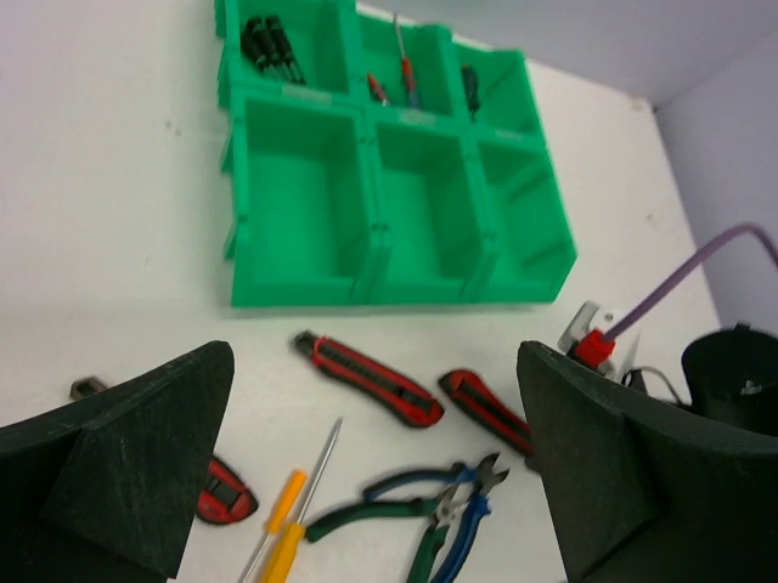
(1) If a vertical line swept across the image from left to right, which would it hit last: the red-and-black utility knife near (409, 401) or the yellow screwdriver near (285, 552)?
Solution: the red-and-black utility knife
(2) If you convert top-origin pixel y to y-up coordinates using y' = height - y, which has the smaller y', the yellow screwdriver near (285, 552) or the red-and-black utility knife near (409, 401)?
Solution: the yellow screwdriver
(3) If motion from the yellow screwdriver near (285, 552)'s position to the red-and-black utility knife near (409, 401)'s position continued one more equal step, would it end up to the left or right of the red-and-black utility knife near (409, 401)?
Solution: right
